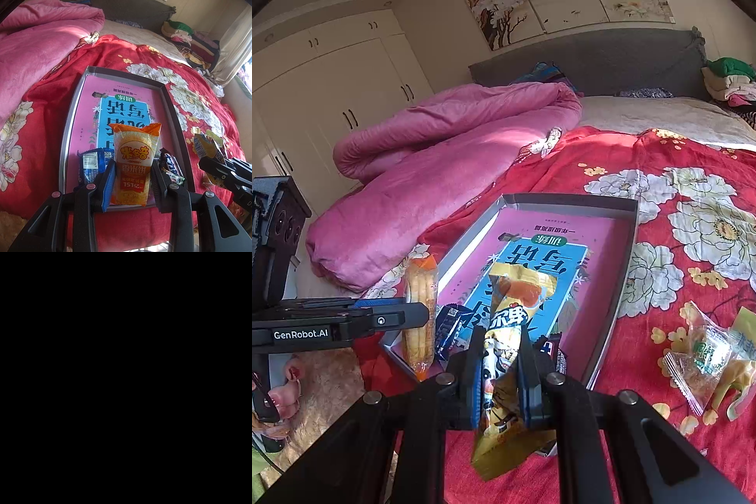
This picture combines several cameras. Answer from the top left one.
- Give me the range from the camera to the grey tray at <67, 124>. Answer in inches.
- 7.0 in
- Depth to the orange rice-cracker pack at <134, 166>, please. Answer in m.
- 0.108 m
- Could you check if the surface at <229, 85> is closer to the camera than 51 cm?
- no
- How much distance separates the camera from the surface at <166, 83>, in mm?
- 386 mm
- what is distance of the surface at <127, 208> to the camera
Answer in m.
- 0.137 m
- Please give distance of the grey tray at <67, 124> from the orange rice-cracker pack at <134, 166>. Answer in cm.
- 13.0 cm
